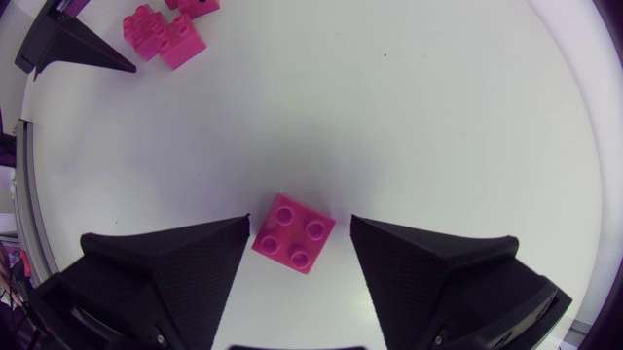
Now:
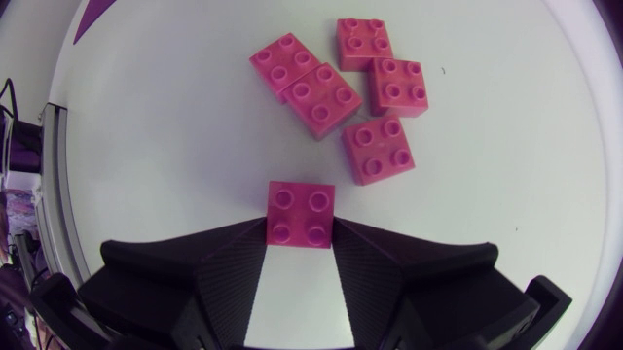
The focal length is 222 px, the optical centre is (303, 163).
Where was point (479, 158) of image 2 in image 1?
[289, 8]
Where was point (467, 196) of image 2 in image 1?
[279, 35]
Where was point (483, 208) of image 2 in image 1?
[307, 40]
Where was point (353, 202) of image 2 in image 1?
[172, 73]
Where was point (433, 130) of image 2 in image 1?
[234, 8]
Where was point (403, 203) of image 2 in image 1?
[209, 59]
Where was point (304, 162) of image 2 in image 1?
[145, 65]
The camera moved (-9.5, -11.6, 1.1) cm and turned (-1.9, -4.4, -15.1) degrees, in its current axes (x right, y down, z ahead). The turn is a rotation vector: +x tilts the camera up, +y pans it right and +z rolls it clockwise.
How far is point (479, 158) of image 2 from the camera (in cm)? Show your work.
In image 1: (289, 8)
Lens distortion: too large to triangulate
Depth by eye ~ 12.2 cm
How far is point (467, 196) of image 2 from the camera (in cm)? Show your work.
In image 1: (279, 35)
Lens distortion: too large to triangulate
Depth by eye ~ 12.1 cm
